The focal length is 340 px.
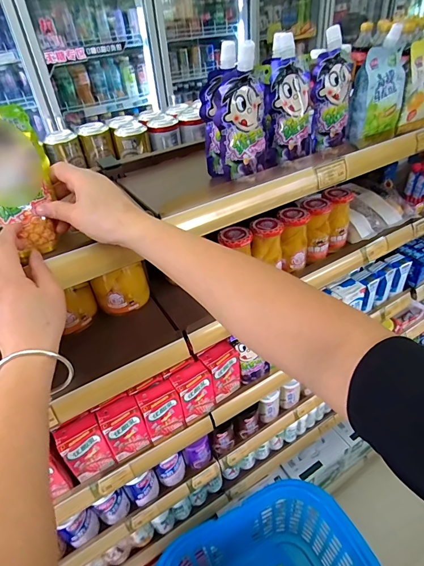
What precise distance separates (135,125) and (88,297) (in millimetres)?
356

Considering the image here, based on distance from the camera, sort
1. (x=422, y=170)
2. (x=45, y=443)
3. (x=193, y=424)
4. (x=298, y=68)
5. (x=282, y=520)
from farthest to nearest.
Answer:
(x=282, y=520), (x=422, y=170), (x=193, y=424), (x=298, y=68), (x=45, y=443)

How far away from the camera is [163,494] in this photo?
29.29 inches

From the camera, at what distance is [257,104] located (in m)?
0.452

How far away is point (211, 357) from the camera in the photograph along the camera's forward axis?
627mm

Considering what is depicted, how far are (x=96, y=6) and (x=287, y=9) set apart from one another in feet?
3.873

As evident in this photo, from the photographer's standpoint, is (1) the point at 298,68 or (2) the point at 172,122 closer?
(1) the point at 298,68

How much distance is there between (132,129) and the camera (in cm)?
66.4

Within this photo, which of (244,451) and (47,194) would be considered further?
(244,451)

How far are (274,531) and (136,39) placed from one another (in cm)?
216.8

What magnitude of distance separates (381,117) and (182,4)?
1826 millimetres

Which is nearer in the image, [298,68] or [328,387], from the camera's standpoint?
[328,387]

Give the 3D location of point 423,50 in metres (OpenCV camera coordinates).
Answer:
(0.324, -0.357, 0.524)

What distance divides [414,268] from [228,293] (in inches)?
28.28

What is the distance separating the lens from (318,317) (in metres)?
0.288

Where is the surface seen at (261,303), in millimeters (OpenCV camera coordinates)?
(44, 19, 306)

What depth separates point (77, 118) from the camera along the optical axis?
1.816 m

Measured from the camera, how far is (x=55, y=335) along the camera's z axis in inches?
13.25

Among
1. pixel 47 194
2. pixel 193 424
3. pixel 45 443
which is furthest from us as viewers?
pixel 193 424

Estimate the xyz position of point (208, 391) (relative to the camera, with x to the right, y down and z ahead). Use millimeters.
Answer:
(-7, 199, 627)

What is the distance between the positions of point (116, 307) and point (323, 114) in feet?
1.514

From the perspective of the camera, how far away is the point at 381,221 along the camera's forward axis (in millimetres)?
753

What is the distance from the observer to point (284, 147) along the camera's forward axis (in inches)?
19.88
